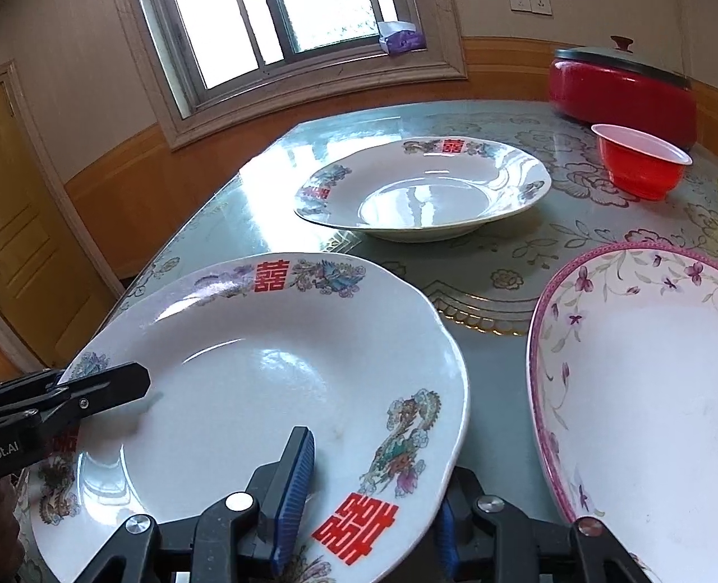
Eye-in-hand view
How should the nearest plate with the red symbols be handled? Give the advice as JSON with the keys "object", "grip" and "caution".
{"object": "nearest plate with red symbols", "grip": "hold it firmly but gently by the rim", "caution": "it may chip or break, so don't drop it or knock it against the other plates"}
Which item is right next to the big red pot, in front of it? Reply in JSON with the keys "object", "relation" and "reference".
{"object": "small red bowl", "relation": "next to", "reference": "big red pot"}
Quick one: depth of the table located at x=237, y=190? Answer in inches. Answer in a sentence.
Its depth is about 18.8 in.
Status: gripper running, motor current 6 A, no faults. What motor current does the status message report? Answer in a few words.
6 A
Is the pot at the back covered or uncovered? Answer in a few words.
covered with a lid
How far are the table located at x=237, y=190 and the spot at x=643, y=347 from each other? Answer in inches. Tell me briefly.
Just about 20.0 in.
